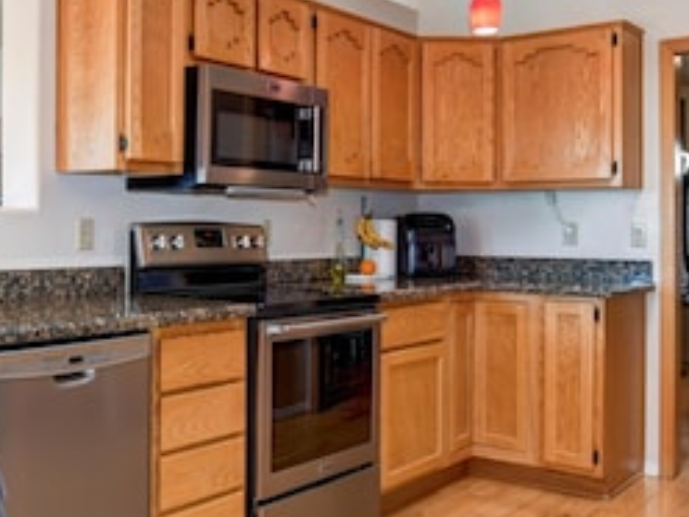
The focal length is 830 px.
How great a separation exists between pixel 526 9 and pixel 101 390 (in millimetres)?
3251

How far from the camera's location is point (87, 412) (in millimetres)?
2112

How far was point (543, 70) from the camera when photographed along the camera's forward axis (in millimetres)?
4132

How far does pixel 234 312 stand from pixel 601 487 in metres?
2.00

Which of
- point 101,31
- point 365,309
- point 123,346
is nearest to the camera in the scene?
point 123,346

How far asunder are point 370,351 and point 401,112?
1403mm

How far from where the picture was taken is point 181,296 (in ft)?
9.50

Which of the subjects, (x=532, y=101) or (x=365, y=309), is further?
(x=532, y=101)

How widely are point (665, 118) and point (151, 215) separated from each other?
2492 mm

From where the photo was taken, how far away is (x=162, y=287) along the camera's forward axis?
3.04m

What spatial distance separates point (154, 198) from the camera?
3.18 m

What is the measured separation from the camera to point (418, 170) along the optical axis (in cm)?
426

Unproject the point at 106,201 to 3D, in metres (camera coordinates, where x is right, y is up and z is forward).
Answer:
(-0.89, 0.21, 2.98)

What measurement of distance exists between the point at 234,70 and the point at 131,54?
45cm

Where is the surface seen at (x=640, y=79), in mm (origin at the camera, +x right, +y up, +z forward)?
(1345, 859, 4210)

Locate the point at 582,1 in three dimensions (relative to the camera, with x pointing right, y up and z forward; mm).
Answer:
(1140, 1292, 4366)

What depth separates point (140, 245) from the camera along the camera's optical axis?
297cm

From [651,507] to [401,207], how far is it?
1829 mm

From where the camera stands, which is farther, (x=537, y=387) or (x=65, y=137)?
(x=537, y=387)

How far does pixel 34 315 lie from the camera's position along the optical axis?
2.17 meters

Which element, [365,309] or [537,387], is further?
[537,387]

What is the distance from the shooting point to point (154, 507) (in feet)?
7.79

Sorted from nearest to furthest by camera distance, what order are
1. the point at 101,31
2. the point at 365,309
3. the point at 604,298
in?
the point at 101,31
the point at 365,309
the point at 604,298
